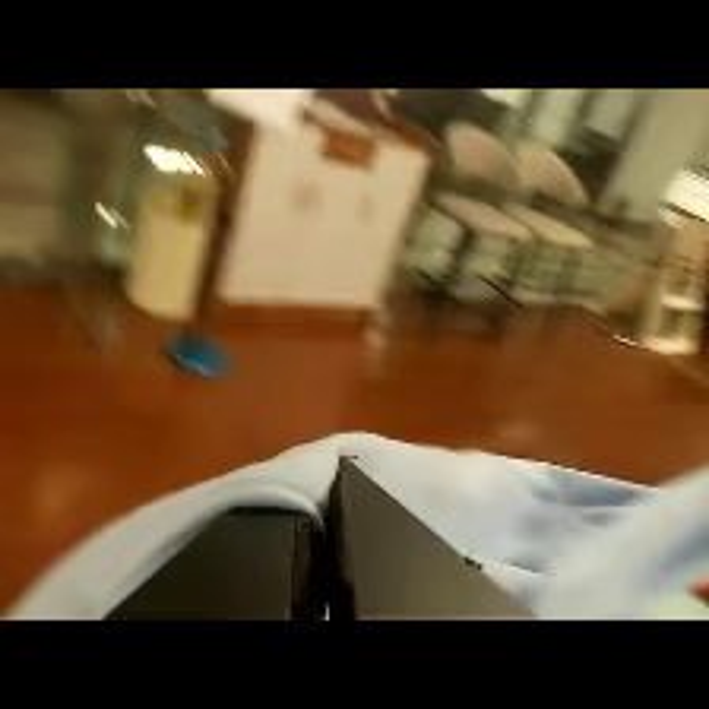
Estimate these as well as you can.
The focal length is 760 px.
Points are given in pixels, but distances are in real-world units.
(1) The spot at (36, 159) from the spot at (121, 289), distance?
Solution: 0.46 meters
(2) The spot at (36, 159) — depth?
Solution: 2.10 meters
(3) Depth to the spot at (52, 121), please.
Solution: 2.07 meters
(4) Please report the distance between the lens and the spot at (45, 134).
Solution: 2.08 meters
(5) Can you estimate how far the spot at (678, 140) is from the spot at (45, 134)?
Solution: 2.71 meters
